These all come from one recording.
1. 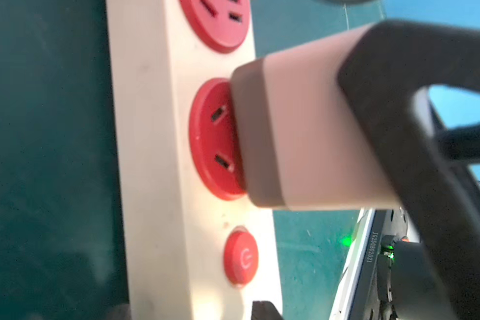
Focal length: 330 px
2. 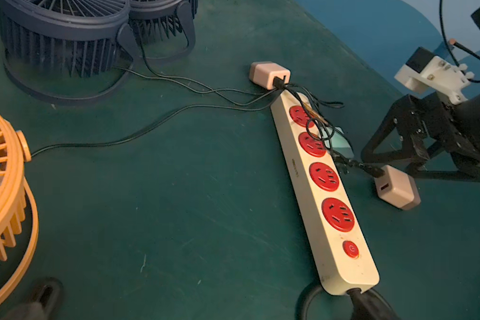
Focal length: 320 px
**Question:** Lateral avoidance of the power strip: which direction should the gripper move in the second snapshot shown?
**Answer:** Left

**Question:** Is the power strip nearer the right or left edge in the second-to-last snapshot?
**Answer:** Left

